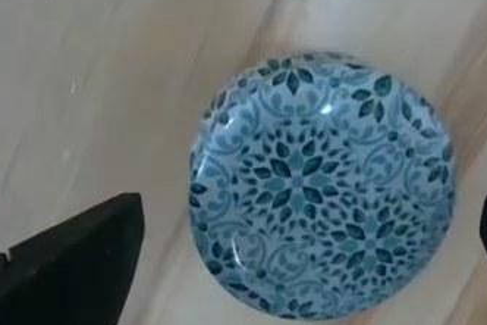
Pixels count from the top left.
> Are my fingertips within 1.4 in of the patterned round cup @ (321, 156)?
Yes
